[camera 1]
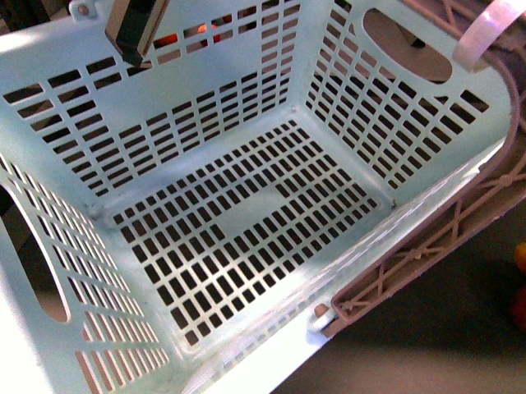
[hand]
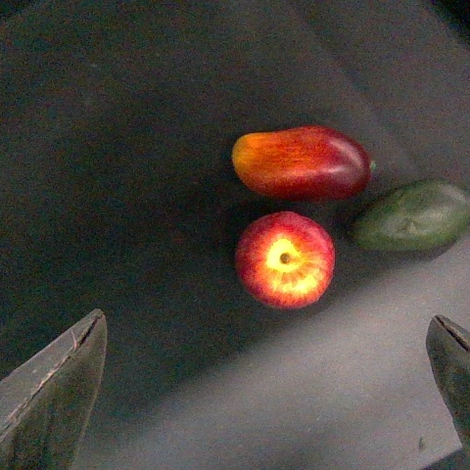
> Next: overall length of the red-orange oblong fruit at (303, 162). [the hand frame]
5 inches
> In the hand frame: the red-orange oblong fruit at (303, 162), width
3 inches
